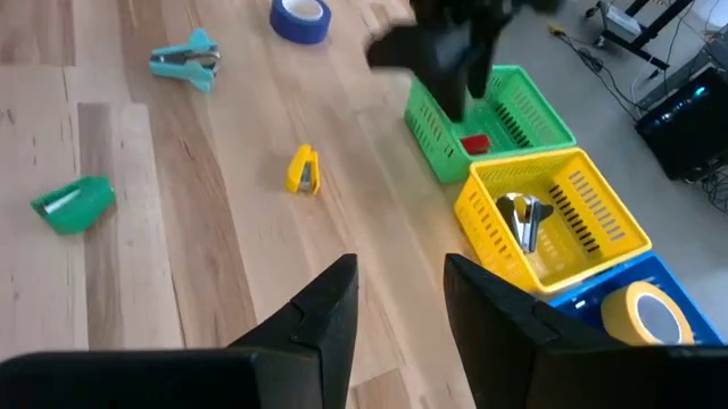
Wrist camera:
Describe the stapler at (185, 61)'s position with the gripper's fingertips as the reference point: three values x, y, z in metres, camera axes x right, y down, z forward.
-0.166, -0.138, 0.196

